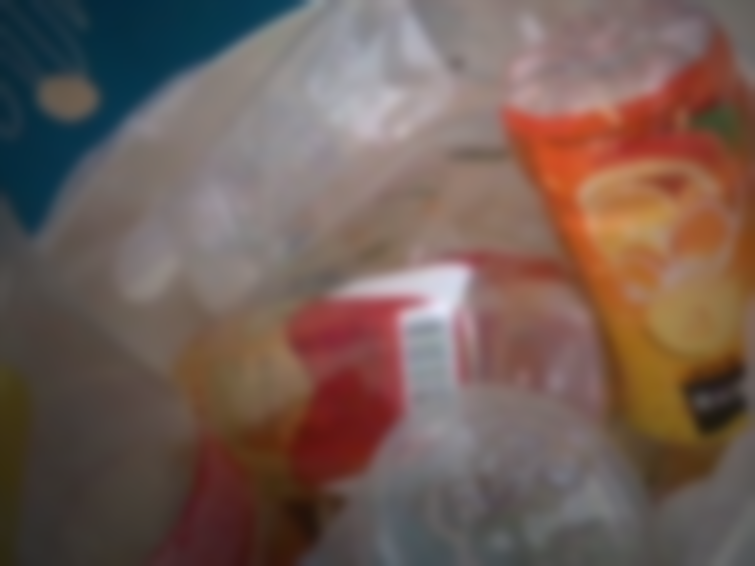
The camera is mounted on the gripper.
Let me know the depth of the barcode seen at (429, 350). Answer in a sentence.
The barcode seen at (429, 350) sits about 237 millimeters away.
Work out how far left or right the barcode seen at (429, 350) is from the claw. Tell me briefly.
Looks like 4 millimeters left.
